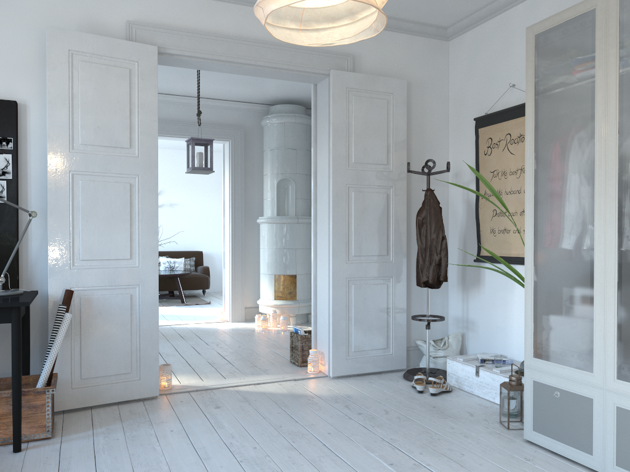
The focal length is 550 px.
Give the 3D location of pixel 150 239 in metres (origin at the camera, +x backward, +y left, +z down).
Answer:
(-3.60, 1.09, -0.04)

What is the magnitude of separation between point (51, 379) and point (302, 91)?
4420mm

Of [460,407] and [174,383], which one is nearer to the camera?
[460,407]

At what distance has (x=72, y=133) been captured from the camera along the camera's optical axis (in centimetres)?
335

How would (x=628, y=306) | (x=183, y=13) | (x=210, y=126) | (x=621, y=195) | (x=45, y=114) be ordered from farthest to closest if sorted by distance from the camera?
(x=210, y=126), (x=621, y=195), (x=628, y=306), (x=183, y=13), (x=45, y=114)

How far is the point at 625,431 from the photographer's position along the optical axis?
2353 mm

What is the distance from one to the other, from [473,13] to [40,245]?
11.6 ft

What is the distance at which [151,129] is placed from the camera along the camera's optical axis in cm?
360

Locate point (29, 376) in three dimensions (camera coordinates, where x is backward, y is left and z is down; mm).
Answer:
(-3129, 1636, 749)

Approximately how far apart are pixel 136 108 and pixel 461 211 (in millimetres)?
2624

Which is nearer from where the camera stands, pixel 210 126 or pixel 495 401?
pixel 495 401

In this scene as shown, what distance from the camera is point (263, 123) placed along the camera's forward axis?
269 inches

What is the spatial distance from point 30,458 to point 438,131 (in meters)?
3.70

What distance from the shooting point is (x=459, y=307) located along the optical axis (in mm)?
4531

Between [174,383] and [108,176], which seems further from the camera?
[174,383]

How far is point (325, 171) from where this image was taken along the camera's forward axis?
13.9 feet

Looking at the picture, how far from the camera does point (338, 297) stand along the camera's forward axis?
415 centimetres

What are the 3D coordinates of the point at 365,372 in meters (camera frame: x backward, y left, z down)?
(-4.26, -0.40, 0.99)

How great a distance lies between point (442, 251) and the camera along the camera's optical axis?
4.02m

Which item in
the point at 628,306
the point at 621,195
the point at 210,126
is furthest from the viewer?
the point at 210,126

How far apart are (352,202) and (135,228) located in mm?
1607

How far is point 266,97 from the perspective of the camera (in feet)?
22.0

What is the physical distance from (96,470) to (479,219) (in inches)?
123
